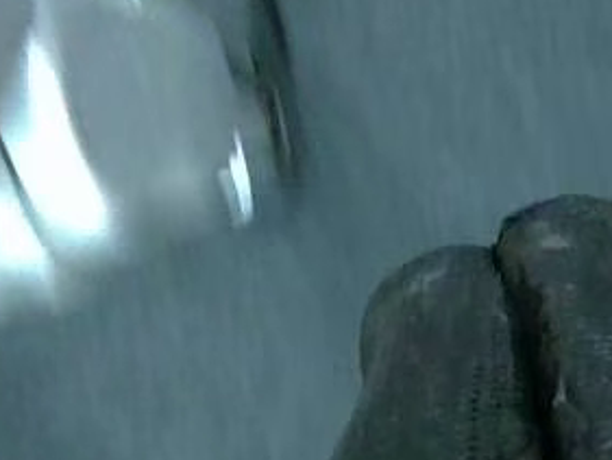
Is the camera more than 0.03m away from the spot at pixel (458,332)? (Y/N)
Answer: Y.
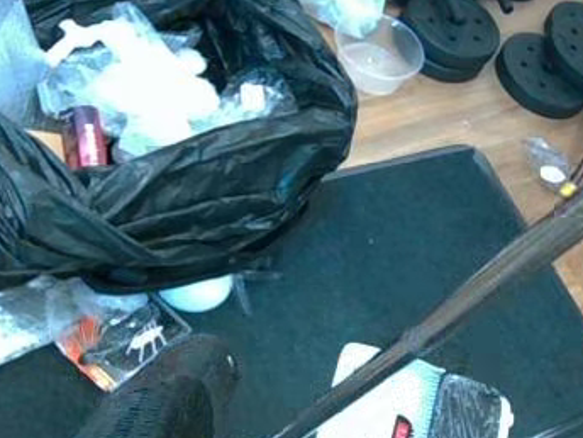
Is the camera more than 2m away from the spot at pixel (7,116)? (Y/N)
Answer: N.
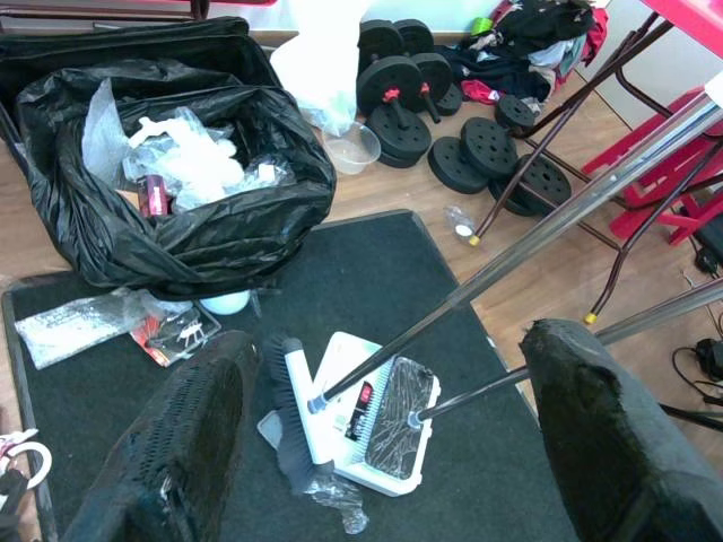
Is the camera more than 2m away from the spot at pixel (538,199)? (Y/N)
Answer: N.
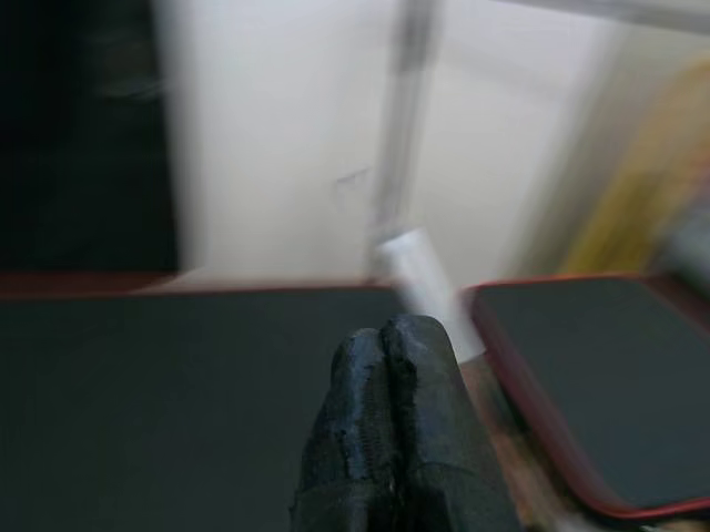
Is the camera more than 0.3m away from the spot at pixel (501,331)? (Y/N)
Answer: Y.
